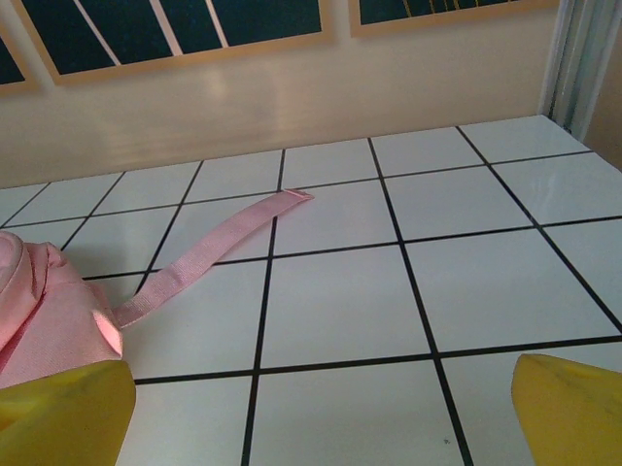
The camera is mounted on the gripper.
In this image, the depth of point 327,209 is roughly 33.9 centimetres.
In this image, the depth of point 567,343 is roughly 20.4 centimetres.
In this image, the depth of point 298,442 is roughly 18.3 centimetres.
